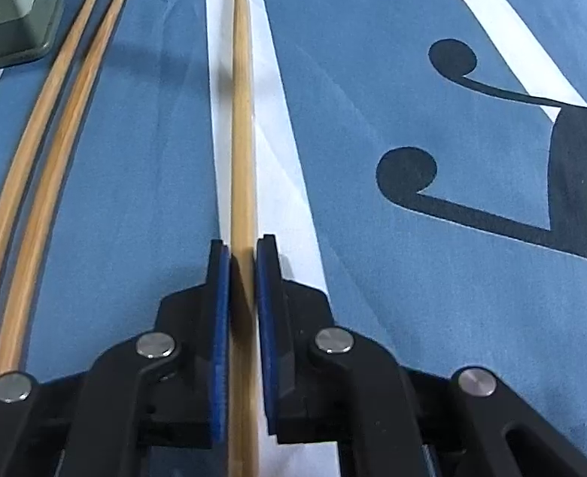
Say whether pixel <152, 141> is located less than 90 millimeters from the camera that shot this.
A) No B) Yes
A
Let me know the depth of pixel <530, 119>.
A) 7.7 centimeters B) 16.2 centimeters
B
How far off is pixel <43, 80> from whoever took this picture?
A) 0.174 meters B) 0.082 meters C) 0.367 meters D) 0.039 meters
A
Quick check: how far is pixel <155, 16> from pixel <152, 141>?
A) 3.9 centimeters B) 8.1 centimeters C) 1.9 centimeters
B
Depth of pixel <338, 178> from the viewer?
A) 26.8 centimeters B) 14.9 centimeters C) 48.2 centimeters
B
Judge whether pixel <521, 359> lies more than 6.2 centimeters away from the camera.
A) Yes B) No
A
